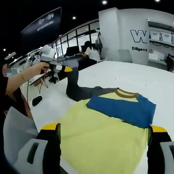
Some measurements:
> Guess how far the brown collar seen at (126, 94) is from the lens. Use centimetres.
around 36.2 centimeters
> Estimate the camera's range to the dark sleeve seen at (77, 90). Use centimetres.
around 44.7 centimeters
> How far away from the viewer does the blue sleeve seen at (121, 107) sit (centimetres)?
around 29.2 centimeters
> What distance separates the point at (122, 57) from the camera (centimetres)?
around 173.0 centimeters
